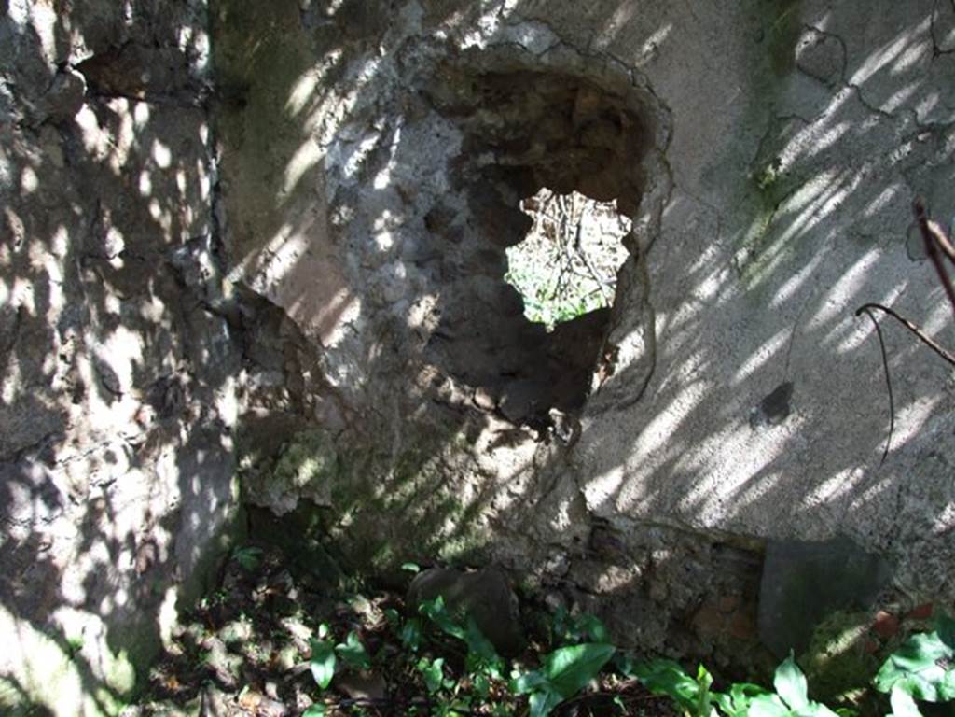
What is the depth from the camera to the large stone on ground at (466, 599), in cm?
235.5
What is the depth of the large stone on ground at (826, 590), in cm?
206.6
